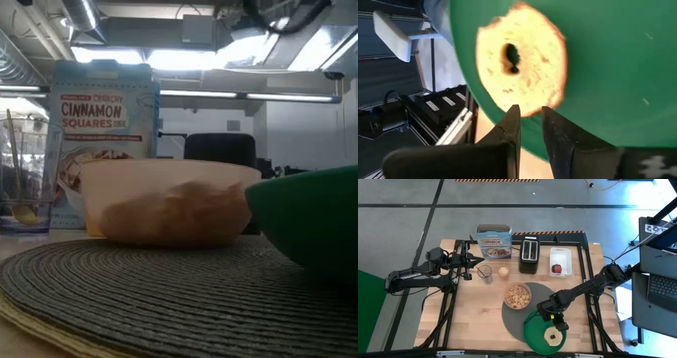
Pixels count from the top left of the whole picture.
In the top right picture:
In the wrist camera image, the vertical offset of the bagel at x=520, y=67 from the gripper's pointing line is 1 inch up.
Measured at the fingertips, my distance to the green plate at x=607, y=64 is 3 inches.
